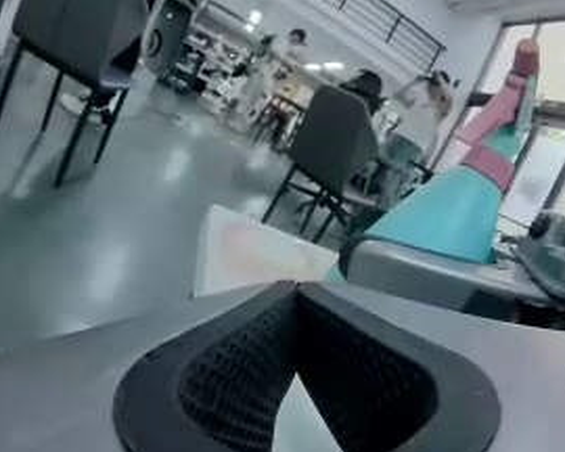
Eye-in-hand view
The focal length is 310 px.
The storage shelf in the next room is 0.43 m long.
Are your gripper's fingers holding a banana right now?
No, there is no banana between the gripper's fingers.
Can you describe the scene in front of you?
The view is tilted and shows a bright indoor room with a shiny grey floor, dark chairs and a few people in the background. Black textured gripper fingers are in the foreground, with a teal and pink object standing to the right near large windows. Cluttered shelves and a railing can be seen farther back.
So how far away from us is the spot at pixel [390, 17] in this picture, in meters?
It's 4.7 meters away.
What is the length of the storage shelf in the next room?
The storage shelf in the next room is 0.43 m long.
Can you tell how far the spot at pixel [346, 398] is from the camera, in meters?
0.1 meters from the camera.
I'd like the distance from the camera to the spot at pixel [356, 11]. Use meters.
4.6 meters.
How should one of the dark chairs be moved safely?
Hold it firmly by the backrest or seat and lift it a little so its thin legs don't catch on the floor.
